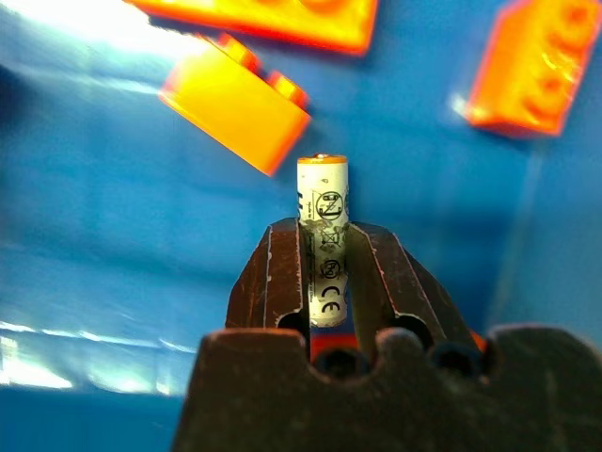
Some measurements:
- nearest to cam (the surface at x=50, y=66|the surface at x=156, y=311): The surface at x=50, y=66
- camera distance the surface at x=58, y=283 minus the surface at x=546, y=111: 2.6 cm
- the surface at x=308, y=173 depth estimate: 10.7 cm
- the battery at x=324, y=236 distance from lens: 11.0 cm
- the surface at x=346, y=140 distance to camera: 11.2 cm
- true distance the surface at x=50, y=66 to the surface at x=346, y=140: 8.8 cm
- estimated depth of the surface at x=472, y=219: 12.1 cm
